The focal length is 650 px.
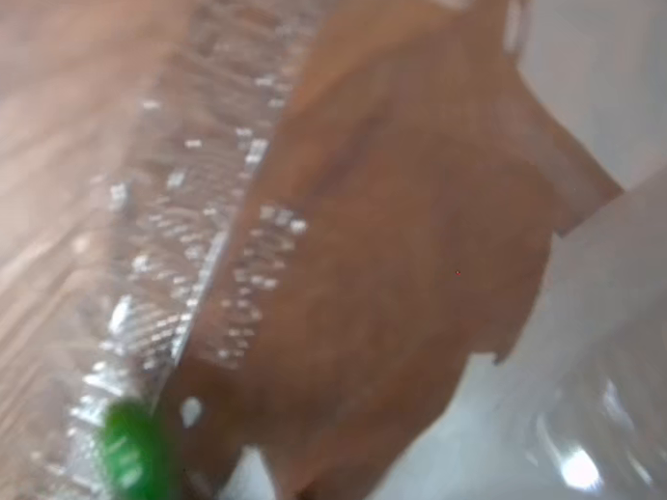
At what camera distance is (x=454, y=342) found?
8.8 cm

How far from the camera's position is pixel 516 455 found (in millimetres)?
94

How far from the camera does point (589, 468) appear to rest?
0.095 metres

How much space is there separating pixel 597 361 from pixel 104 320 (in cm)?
6.3

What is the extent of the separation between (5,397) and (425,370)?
0.196 ft

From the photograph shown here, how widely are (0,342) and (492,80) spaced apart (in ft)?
0.238

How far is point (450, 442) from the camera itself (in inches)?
3.69

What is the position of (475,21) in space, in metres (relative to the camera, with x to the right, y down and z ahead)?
(0.015, -0.023, 0.072)

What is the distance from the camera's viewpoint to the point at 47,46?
0.235ft

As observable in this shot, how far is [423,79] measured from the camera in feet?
0.244

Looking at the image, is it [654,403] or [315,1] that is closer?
[315,1]

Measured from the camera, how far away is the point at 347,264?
3.28 inches

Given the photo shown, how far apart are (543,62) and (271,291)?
0.133 feet

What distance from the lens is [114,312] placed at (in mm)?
86

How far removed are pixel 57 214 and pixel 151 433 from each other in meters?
0.032

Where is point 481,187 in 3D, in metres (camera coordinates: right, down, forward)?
(0.016, -0.007, 0.079)

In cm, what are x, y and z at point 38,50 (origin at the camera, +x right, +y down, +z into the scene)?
(-3.6, -2.2, 7.2)

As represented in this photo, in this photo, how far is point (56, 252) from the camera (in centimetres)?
8.2
